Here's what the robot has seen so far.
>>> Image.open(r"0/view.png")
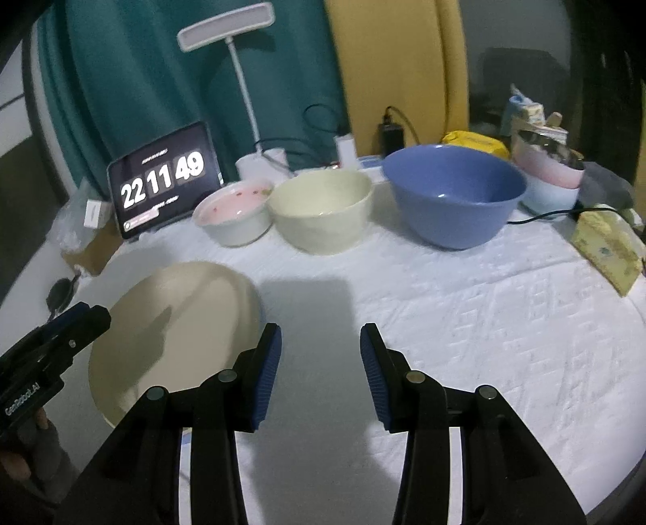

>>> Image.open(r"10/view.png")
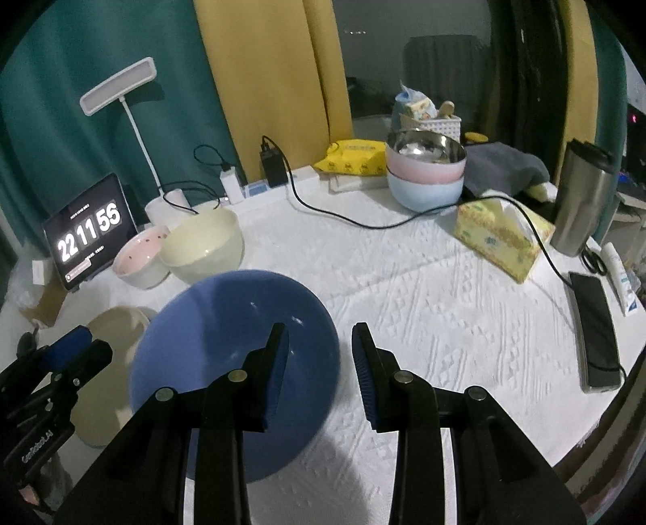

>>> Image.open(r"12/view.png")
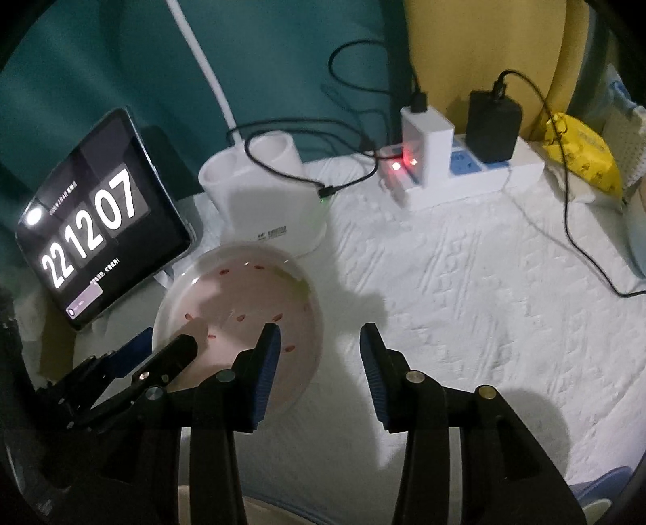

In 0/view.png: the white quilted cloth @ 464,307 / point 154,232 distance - 51.8 centimeters
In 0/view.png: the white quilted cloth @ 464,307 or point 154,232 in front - the white quilted cloth @ 464,307
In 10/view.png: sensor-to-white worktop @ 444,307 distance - 23.3 centimeters
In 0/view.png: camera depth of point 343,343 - 19.5 centimeters
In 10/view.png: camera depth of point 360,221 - 36.2 centimeters
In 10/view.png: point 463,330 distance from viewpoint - 20.9 centimeters
